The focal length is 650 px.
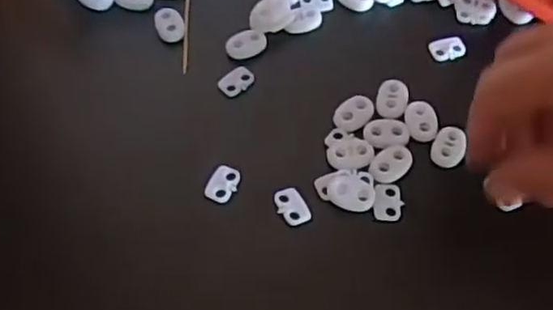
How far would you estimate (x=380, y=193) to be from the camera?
305mm

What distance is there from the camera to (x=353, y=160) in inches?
12.25

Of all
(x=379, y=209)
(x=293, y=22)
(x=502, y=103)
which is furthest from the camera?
(x=293, y=22)

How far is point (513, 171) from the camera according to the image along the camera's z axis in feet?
0.872

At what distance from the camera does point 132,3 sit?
0.364 metres

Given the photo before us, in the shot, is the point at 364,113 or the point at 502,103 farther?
the point at 364,113

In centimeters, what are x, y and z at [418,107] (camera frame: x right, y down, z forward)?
(7.2, -2.4, 32.8)

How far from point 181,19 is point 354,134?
11.7cm

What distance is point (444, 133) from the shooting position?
0.318 m

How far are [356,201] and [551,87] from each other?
0.101 meters

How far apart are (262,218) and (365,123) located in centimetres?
30.7

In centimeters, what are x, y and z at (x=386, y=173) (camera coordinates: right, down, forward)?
(5.2, 0.9, 30.9)

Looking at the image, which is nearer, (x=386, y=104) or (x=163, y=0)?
(x=386, y=104)

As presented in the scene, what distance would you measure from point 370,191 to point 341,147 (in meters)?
0.027

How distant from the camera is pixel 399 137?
320 mm

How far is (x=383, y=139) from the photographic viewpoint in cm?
31.9

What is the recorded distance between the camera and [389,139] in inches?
12.57

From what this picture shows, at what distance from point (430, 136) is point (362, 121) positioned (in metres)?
0.034

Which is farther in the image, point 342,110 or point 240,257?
point 240,257

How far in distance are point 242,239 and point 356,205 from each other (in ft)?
1.071

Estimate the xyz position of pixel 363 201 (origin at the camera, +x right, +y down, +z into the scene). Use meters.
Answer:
(0.040, 0.022, 0.301)

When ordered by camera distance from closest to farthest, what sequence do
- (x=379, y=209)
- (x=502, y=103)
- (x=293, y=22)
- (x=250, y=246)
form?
(x=502, y=103)
(x=379, y=209)
(x=293, y=22)
(x=250, y=246)

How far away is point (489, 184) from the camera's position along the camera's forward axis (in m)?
0.279
